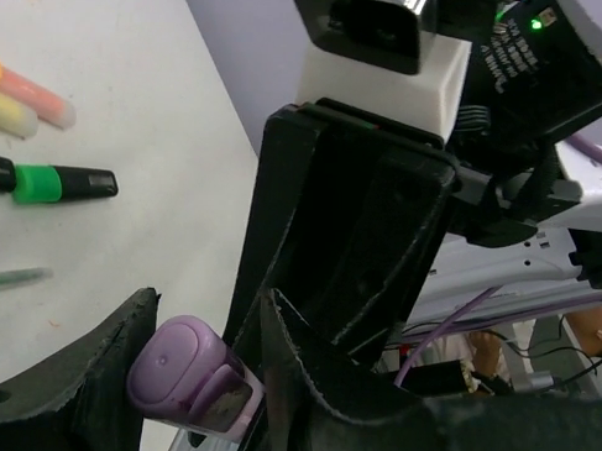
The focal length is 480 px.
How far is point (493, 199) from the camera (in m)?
0.256
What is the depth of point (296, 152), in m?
0.168
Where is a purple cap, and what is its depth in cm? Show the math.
Pixel: (187, 377)
Edge pixels: (174, 426), (221, 337)
Size in the image = sqrt((221 - 174)**2 + (426 - 337)**2) = 101 px
True size ~ 2.1 cm
Distance from the camera = focal length * true size / size in the image = 480 * 2.1 / 101 = 10.0 cm
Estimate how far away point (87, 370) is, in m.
0.085
